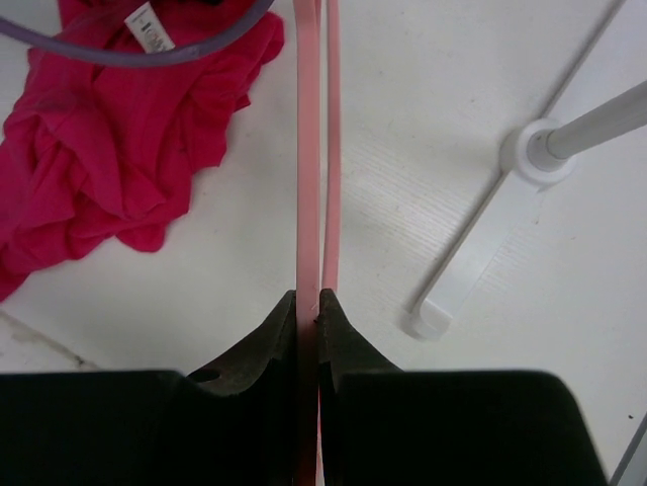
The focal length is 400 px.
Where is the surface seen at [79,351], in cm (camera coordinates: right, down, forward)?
(-21.0, 9.0, 33.7)

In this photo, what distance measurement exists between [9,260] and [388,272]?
305 mm

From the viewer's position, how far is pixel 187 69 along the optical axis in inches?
11.34

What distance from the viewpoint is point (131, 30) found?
27.4 cm

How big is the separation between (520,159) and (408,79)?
11.9 cm

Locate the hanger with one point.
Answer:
(307, 153)

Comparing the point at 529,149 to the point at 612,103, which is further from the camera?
the point at 529,149

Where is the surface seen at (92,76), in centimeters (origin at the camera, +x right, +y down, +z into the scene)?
(-16.5, -12.0, 28.0)

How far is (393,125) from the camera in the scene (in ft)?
1.166

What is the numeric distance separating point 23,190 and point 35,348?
0.138 m

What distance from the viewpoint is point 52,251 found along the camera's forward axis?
0.309 meters

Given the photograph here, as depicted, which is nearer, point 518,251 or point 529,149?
point 529,149

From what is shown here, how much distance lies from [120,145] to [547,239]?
1.192 feet

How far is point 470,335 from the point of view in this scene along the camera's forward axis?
354mm

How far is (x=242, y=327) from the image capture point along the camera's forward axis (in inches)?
13.59

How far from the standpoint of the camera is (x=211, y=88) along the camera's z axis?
30.4cm

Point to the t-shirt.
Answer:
(111,142)

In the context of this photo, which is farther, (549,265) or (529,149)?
(549,265)

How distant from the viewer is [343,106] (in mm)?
354
